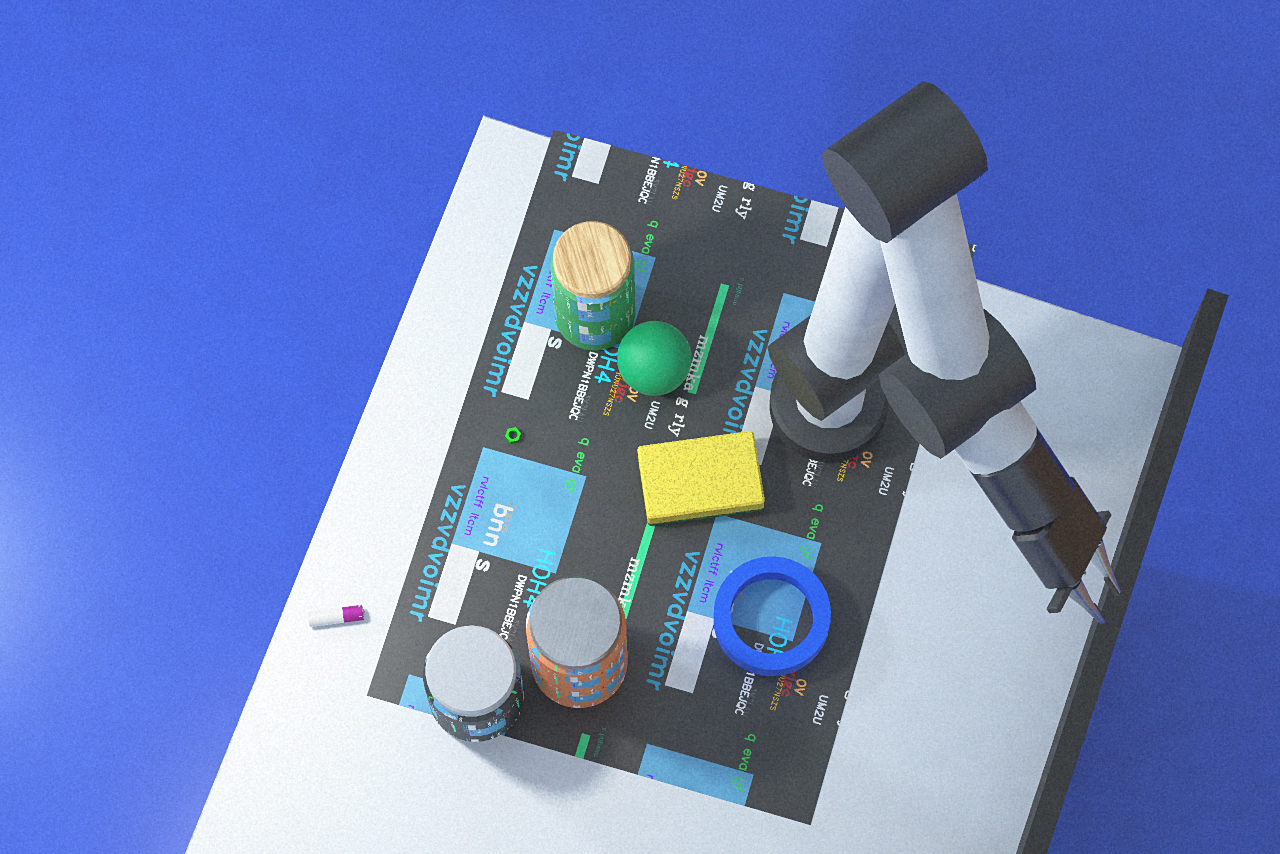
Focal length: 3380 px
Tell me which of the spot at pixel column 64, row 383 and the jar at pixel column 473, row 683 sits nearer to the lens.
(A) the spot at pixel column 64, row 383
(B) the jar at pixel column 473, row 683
(B) the jar at pixel column 473, row 683
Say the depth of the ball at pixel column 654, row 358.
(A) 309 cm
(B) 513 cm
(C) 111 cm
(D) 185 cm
(A) 309 cm
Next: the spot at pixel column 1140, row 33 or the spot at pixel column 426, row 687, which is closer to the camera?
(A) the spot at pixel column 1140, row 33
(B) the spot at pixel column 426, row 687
(B) the spot at pixel column 426, row 687
